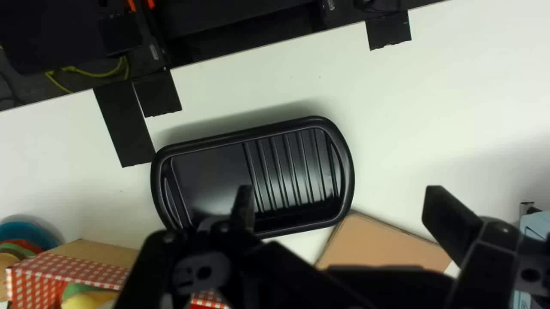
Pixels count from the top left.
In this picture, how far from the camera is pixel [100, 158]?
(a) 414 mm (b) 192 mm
(a)
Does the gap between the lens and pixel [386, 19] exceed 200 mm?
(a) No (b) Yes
(b)
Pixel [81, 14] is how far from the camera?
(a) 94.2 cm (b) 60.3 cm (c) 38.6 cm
(c)
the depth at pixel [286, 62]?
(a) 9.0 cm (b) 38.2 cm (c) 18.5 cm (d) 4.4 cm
(b)
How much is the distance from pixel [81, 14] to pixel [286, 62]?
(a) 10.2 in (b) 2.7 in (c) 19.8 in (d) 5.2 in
(a)
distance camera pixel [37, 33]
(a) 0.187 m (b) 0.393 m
(b)
